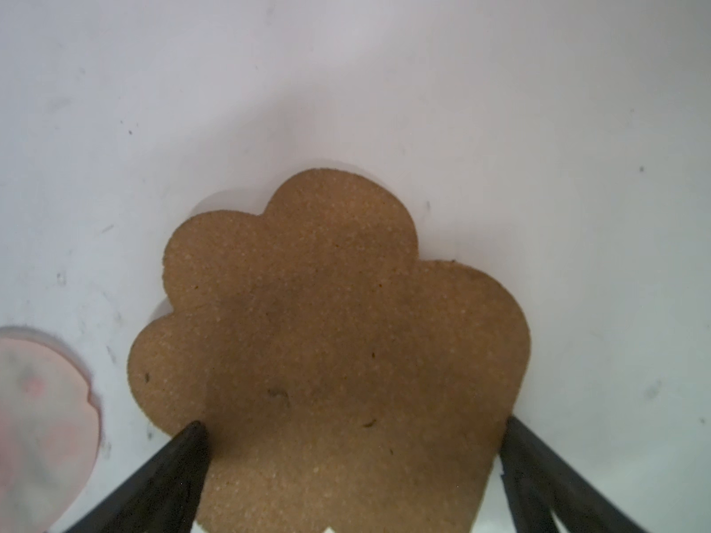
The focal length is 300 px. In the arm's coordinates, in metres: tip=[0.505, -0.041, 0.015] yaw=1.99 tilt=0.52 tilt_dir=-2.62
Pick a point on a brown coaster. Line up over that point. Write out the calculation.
Brown coaster: pixel (344, 356)
Where the gripper would land: (354, 434)
Offset right in the picture ≈ -0.002 m
Offset up in the picture ≈ 0.024 m
Picture right, in the arm's axes = (cos(yaw), sin(yaw)) = (cos(1.99), sin(1.99)) = (-0.407, 0.913)
Picture up, in the arm's axes = (-sin(yaw), cos(yaw)) = (-0.913, -0.407)
Move = offset right × picture right + offset up × picture up = -0.002 × (-0.407, 0.913) + 0.024 × (-0.913, -0.407) = (-0.021, -0.012) m
Target = tip + move = (0.505, -0.041) + (-0.021, -0.012) = (0.484, -0.053) m
Length of the move = √((-0.021)² + (-0.012)²) = 0.024 m
Lined up already (within 0.02 m)? 0.024 ≥ 0.02, so no
